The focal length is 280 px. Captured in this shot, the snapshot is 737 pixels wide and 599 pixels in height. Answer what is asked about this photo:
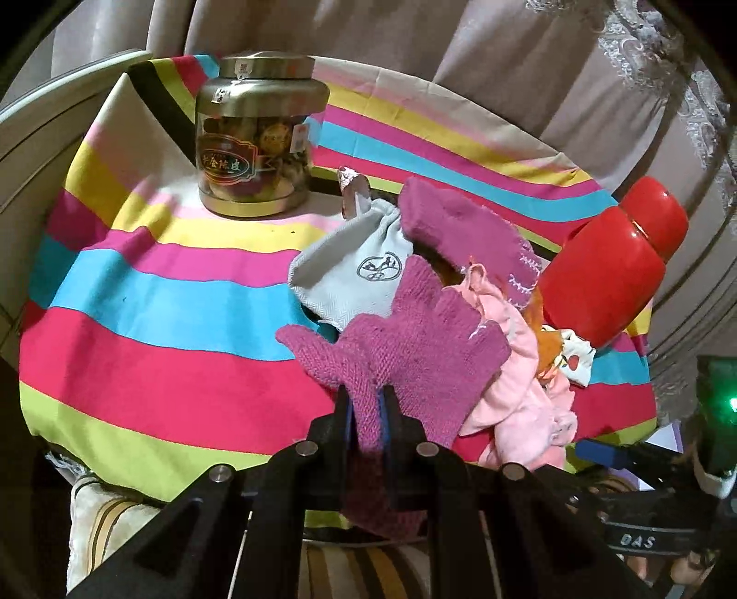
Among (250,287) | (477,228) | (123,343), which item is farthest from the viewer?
(477,228)

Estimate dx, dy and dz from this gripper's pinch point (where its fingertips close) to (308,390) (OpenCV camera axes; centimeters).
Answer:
(-3.5, 1.3, 4.9)

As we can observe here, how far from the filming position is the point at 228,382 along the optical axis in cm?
16.5

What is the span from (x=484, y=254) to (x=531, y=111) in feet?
1.661

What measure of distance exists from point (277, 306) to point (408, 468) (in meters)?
0.169

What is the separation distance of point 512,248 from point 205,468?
11.95 inches

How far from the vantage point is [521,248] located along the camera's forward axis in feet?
0.795

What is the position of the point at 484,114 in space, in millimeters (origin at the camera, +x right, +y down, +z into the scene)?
(252, -419, 436)

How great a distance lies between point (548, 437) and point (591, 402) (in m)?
0.177

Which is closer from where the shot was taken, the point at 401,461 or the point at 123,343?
the point at 401,461

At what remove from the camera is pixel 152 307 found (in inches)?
7.04

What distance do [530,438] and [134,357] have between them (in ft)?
0.895

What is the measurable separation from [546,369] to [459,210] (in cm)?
16.7

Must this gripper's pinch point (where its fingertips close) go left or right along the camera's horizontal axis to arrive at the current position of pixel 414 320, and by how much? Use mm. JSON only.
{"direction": "right", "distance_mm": 28}

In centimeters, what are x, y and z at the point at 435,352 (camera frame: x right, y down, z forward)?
(3.8, 1.9, 14.5)

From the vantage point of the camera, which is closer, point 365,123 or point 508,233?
point 508,233

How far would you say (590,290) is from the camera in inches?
9.25

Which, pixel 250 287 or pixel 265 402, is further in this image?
pixel 250 287

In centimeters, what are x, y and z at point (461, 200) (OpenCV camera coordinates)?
(9.7, -11.4, 24.9)

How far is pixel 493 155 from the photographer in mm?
498

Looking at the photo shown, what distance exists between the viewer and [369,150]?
0.447 meters

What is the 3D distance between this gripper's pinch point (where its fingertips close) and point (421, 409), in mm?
31

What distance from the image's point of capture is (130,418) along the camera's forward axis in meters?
0.125

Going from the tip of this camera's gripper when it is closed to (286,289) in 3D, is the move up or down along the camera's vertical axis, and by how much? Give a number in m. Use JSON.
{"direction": "up", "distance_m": 0.057}

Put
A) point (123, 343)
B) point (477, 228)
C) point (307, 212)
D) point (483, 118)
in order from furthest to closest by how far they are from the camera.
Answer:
1. point (483, 118)
2. point (307, 212)
3. point (477, 228)
4. point (123, 343)

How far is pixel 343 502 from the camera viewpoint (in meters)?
0.063

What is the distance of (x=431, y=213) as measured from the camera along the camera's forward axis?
0.222 metres
